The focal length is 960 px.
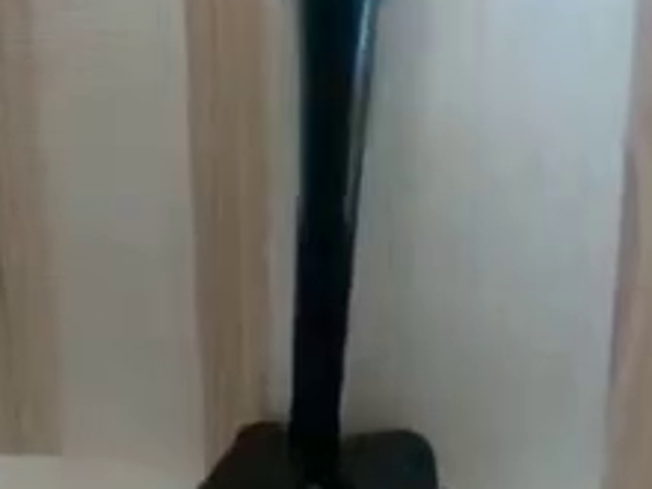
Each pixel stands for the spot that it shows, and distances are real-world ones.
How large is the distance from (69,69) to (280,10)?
0.02 meters

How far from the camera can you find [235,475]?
0.290 feet

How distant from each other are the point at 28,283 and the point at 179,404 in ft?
0.06

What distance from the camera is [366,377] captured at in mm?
95

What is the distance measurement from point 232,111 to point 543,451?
0.04 m

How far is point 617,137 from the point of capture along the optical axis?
9.0 centimetres

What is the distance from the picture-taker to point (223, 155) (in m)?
0.09

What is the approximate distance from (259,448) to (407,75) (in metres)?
0.04

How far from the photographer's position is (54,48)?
0.278 feet

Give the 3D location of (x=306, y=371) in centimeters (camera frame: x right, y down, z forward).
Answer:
(-0.2, 1.3, 9.5)

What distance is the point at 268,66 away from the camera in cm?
8.6

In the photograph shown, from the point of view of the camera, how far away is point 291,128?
8.9cm

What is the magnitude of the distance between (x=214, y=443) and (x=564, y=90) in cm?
4.7

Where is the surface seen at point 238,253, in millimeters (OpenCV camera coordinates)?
(-8, 1, 90)

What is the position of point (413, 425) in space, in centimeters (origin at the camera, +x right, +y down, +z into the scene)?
(0.8, 1.8, 9.7)

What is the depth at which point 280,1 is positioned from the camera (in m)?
0.09

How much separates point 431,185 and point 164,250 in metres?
0.03

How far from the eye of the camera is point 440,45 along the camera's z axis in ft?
0.28
